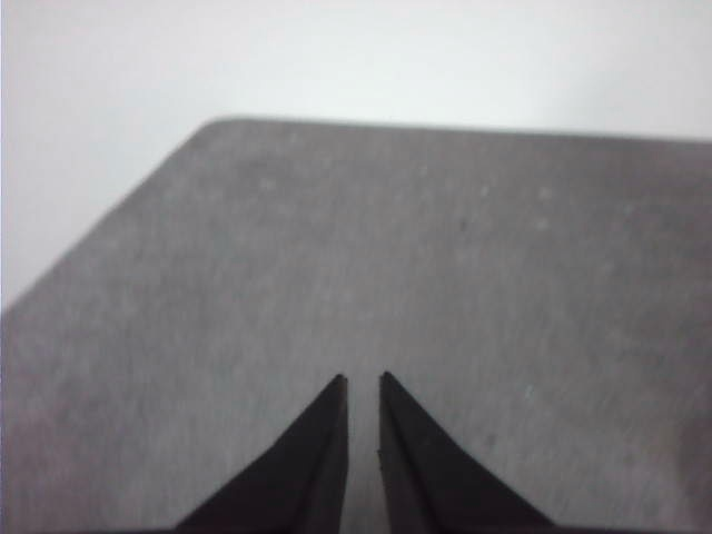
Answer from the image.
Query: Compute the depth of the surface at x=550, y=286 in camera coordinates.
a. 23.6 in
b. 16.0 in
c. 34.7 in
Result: b
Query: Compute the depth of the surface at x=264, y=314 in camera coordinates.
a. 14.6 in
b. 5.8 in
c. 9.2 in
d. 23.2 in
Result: a
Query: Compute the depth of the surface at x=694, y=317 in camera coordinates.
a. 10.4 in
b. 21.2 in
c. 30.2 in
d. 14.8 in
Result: d
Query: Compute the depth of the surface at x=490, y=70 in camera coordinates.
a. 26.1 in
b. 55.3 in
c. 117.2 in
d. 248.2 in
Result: a
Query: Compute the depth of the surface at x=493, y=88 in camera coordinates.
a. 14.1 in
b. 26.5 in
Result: b
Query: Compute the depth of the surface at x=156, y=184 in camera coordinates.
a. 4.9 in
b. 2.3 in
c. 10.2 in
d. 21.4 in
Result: d
